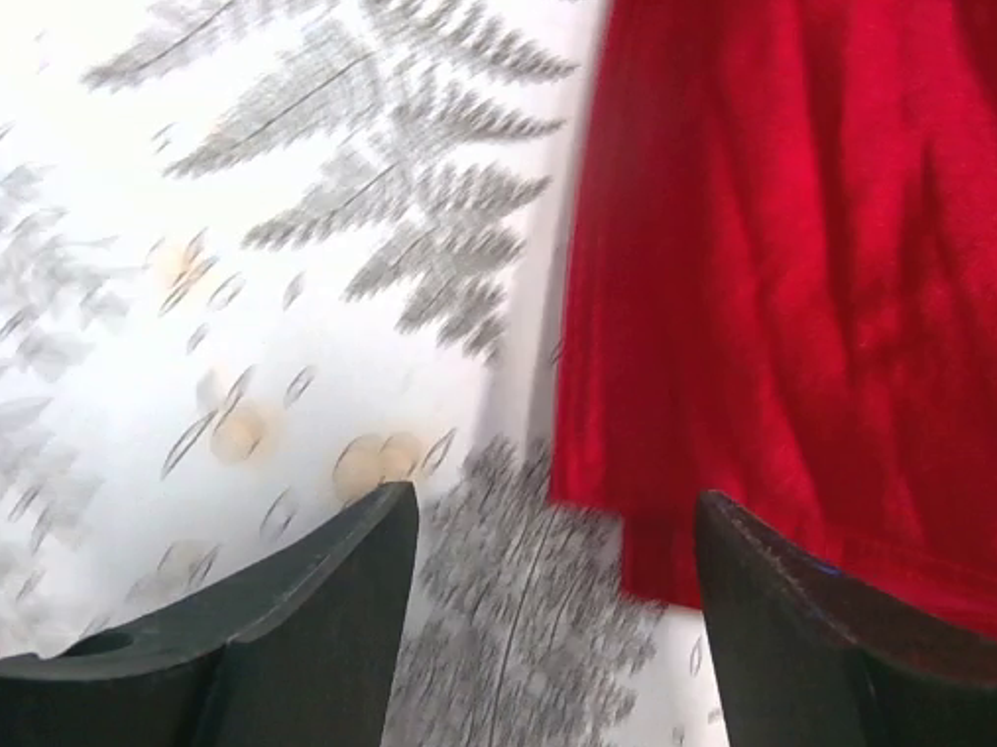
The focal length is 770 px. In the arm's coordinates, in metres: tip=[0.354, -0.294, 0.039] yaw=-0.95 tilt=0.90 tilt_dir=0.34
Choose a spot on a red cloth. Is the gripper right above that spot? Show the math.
Red cloth: pixel (885, 297)
Going straight down, the gripper lands at: (526, 493)
Error right in the image ≈ 0.093 m
Error up in the image ≈ 0.046 m
Image right, in the arm's axes = (cos(yaw), sin(yaw)) = (cos(-0.95), sin(-0.95)) = (0.582, -0.813)
Image up, in the arm's axes = (-sin(yaw), cos(yaw)) = (0.813, 0.582)
Move = error right × image right + error up × image up = 0.093 × (0.582, -0.813) + 0.046 × (0.813, 0.582) = (0.092, -0.049) m
New position = tip + move = (0.354, -0.294) + (0.092, -0.049) = (0.446, -0.343) m
Length of the move = √(0.092² + (-0.049)²) = 0.104 m
Lined up (within 0.02 m)? 0.104 ≥ 0.02, so no
